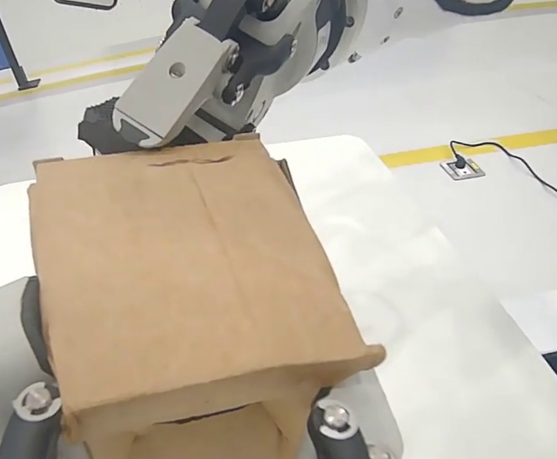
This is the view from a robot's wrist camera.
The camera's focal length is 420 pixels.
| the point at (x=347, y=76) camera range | 2515 millimetres |
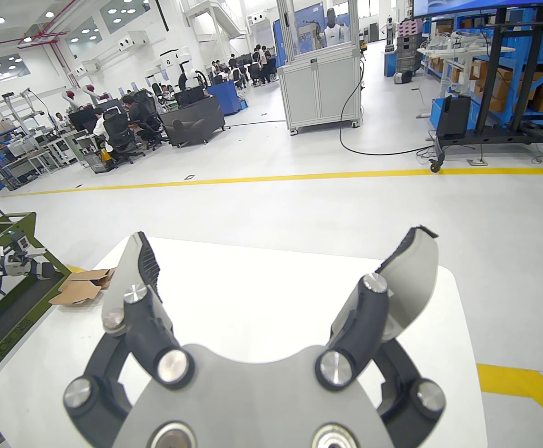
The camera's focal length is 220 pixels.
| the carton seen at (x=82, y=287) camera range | 593 millimetres |
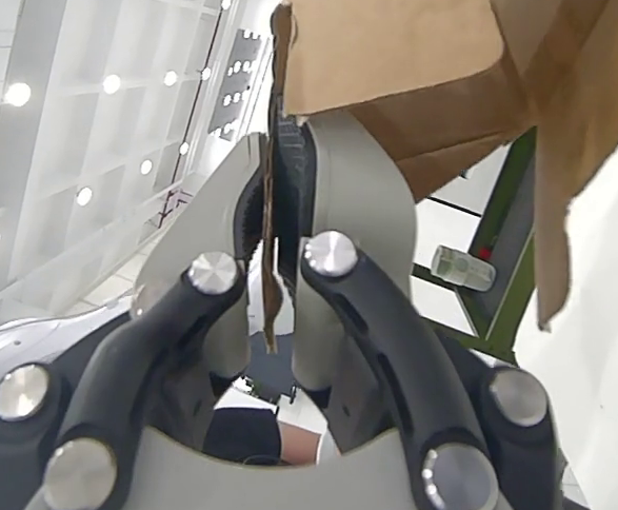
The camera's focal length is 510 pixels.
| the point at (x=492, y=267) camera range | 1207 millimetres |
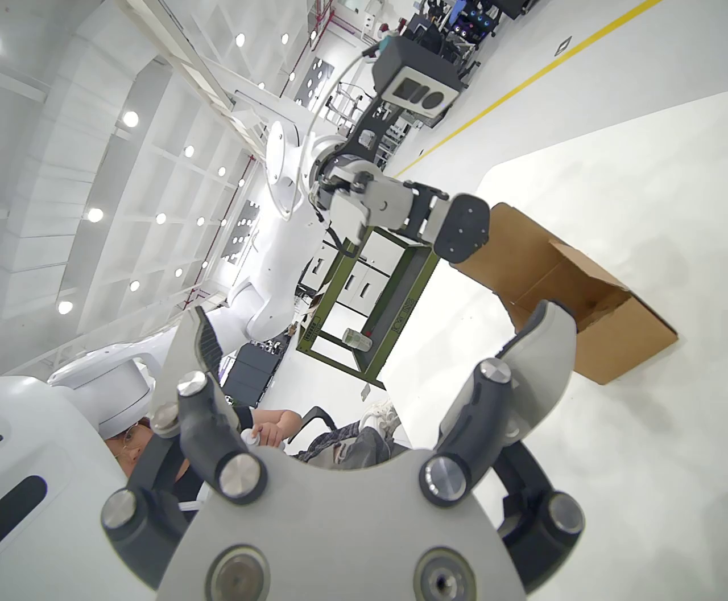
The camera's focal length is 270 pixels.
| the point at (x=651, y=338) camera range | 211 millimetres |
